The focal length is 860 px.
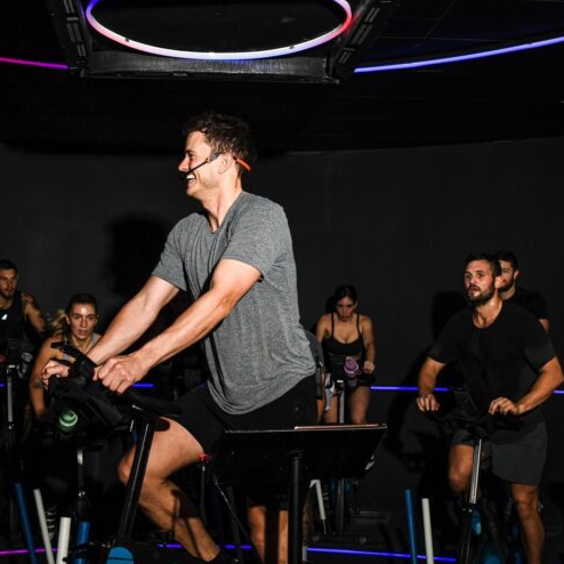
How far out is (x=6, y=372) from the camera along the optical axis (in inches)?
221

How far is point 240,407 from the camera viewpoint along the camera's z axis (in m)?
2.69

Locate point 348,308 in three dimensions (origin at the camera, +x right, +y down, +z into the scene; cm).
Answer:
(53, 21, 687)

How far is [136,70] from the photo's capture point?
3.23 m

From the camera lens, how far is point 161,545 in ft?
8.17

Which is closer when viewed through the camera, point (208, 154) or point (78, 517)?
point (208, 154)

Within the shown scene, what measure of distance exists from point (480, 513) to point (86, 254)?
190 inches

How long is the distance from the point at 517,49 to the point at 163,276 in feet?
10.2

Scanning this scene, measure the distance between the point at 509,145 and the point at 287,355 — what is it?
530 cm

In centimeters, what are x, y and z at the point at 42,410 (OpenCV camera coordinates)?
(-140, 75, 497)

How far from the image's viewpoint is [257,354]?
268 cm

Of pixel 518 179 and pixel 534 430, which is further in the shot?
pixel 518 179

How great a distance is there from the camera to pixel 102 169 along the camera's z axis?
7.69 m

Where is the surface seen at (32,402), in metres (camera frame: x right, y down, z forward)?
(-1.49, 0.72, 5.07)

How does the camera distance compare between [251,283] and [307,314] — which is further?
[307,314]

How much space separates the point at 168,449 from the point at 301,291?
5283 mm

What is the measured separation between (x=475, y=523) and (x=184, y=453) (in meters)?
1.58

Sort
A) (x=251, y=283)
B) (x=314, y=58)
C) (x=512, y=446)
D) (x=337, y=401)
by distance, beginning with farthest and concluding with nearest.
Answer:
(x=337, y=401), (x=512, y=446), (x=314, y=58), (x=251, y=283)

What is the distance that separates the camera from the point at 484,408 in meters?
4.29

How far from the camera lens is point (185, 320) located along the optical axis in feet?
7.55

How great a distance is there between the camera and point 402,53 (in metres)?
5.22

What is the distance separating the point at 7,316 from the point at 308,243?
2870mm

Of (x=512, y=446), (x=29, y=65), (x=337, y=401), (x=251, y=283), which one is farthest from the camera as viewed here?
(x=337, y=401)
